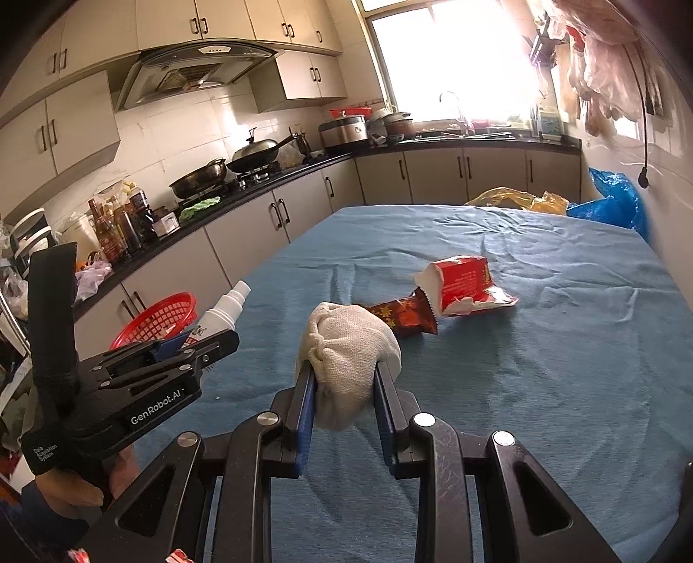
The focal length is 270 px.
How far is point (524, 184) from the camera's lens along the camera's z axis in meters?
1.094

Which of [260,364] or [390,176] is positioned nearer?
[260,364]

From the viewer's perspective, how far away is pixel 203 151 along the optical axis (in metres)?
1.270

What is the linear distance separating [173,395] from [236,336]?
85mm

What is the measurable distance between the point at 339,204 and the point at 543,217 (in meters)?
1.324

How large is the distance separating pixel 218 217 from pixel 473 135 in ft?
5.471

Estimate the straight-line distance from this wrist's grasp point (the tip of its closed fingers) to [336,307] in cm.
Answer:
3.3

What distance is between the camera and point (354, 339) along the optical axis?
0.117 metres

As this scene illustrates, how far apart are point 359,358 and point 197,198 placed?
1.321 metres

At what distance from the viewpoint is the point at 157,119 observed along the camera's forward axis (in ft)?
3.128

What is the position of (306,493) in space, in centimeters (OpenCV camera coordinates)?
(-2.2, 12.6, 13.7)

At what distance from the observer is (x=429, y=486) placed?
49 millimetres

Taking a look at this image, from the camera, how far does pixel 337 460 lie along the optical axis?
15.4 centimetres

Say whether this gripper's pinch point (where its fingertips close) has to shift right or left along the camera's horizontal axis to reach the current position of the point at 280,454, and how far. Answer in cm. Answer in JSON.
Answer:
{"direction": "left", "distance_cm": 1.9}

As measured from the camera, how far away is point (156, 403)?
10.1 centimetres

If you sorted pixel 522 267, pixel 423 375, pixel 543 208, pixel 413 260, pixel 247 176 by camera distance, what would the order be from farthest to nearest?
1. pixel 247 176
2. pixel 543 208
3. pixel 413 260
4. pixel 522 267
5. pixel 423 375

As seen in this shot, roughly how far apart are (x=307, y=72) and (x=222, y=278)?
5.298ft

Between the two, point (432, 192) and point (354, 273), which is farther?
point (432, 192)

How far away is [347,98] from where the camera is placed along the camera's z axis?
1.799 meters

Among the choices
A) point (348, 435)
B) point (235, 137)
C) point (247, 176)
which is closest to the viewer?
point (348, 435)

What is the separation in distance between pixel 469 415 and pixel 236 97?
2027 mm

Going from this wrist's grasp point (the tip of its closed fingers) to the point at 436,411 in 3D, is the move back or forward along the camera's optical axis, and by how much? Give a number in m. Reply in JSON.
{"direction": "forward", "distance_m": 0.039}

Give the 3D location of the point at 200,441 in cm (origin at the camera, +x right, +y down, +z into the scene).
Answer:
(-4.2, 4.3, 6.3)

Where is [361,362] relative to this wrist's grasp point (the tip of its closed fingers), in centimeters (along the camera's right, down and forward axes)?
(0.7, -1.0, -2.0)

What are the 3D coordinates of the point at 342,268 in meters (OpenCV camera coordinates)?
(0.002, -0.042, 0.368)

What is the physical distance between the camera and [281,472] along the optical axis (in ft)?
0.208

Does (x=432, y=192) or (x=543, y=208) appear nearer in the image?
(x=543, y=208)
